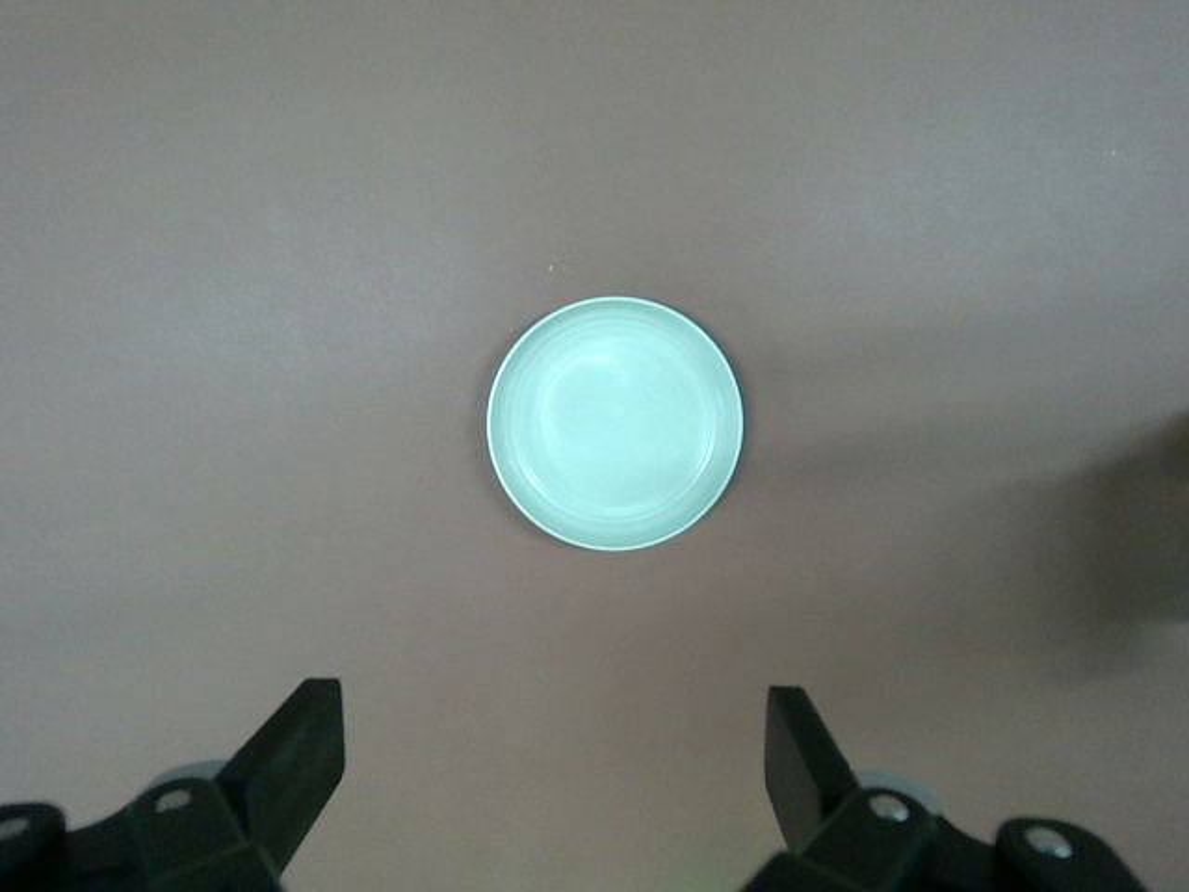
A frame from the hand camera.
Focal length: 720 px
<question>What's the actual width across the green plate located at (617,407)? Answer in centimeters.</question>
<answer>Maybe 18.6 cm.</answer>
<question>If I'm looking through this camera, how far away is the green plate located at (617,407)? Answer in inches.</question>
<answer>Estimated at 21.2 in.</answer>
